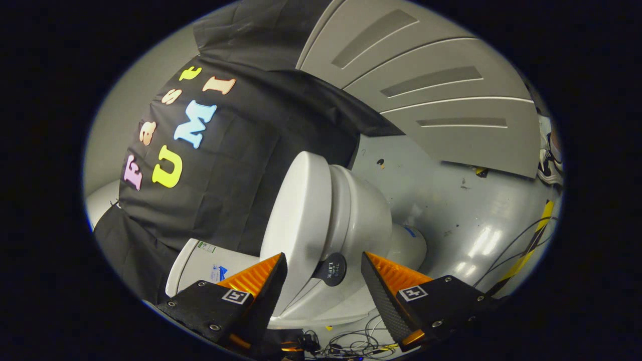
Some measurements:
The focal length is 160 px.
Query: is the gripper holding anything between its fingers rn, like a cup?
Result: No, there's no cup in the gripper.
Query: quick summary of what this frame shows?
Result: A fisheye view past two orange-and-black gripper fingers shows a white toilet on a shiny grey floor, with a black cloth behind it carrying colourful letters and a grey drawer-like unit nearby.
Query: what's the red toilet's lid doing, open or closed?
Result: The toilet is white, not red; its lid looks closed.
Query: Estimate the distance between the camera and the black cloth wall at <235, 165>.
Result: 97.7 cm
